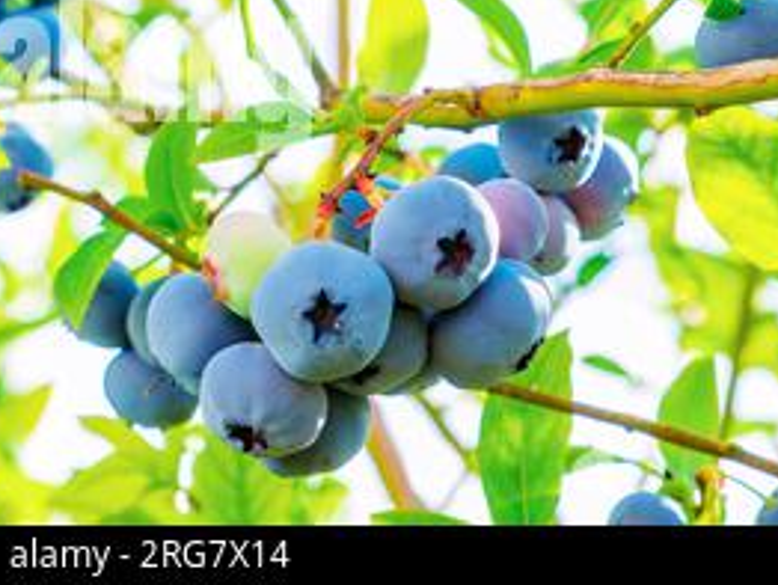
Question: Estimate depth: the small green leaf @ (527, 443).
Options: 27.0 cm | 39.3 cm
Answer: 39.3 cm

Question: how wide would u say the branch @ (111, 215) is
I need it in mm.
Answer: 2 mm

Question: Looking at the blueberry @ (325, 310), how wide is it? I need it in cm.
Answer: 1.5 cm

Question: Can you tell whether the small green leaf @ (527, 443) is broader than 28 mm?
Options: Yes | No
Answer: No

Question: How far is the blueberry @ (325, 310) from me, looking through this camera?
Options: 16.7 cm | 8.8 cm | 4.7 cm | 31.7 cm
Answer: 31.7 cm

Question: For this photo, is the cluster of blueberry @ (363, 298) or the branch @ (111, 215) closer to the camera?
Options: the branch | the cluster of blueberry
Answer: the cluster of blueberry

